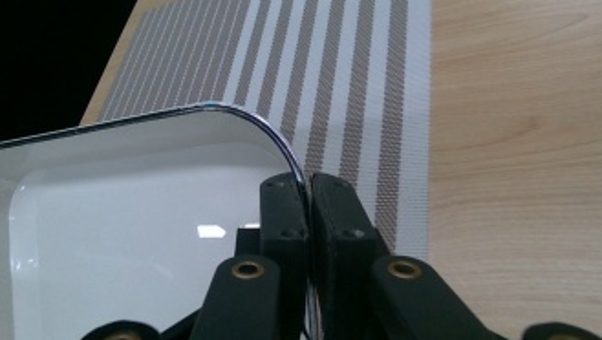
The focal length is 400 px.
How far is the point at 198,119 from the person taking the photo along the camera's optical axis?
11.1 centimetres

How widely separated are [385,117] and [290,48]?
0.345 ft

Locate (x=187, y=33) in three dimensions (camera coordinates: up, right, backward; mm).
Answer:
(129, -108, -373)

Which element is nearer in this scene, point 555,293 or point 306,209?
point 306,209

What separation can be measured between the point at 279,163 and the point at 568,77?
167 millimetres

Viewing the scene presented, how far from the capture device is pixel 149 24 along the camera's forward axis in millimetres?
414

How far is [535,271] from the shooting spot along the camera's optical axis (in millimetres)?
170

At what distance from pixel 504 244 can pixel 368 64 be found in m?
0.14

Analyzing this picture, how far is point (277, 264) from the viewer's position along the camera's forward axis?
7.4cm

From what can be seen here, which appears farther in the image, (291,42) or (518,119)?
(291,42)

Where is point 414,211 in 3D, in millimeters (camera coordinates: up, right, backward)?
(-21, 56, -202)

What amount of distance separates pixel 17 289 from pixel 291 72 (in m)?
0.21

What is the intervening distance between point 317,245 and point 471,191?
0.14 meters

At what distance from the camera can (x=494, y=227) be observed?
0.604 ft

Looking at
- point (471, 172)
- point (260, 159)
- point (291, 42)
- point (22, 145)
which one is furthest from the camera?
point (291, 42)

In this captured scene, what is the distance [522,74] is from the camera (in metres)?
0.21

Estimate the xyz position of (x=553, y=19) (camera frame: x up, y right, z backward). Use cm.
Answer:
(8.0, 13.3, -22.3)

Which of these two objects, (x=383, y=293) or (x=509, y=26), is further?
(x=509, y=26)

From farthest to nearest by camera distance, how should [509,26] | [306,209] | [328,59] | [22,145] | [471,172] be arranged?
[328,59] > [509,26] > [471,172] > [22,145] > [306,209]

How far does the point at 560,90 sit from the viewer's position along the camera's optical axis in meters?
0.20

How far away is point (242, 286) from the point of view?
0.204 ft

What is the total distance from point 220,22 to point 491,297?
0.995ft

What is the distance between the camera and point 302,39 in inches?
11.80
